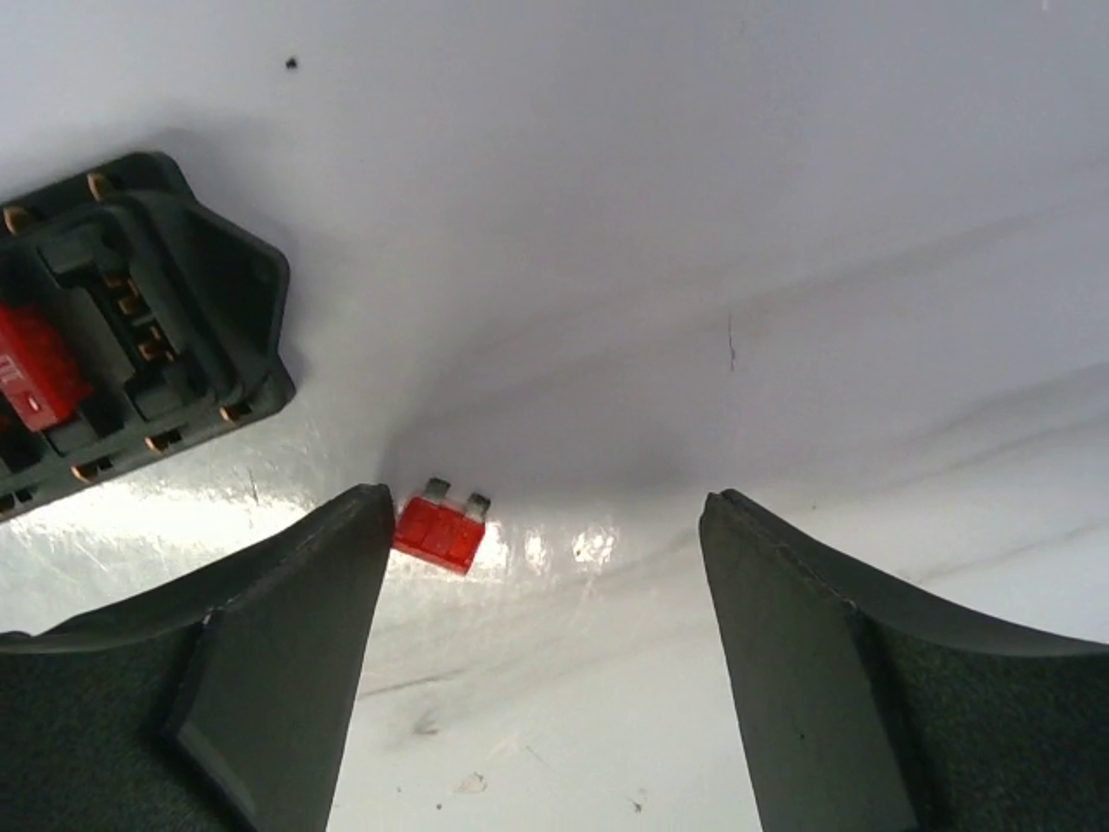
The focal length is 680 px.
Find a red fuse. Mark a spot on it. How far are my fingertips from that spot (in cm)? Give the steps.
Where the fingertips would meet: pixel (533, 503), depth ≈ 14.9 cm
Red fuse: pixel (441, 533), depth ≈ 15.2 cm
Forward = object depth − fingertip depth = 15.2 − 14.9 = 0.3 cm
Right of the fingertips ≈ -2.1 cm
Down from the fingertips ≈ 0.7 cm
Distance = √(forward² + right² + down²) = √(0.3² + (-2.1)² + 0.7²) = 2.2 cm
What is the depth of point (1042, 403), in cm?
16.5
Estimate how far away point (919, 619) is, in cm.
7.7
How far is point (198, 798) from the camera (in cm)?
7.3
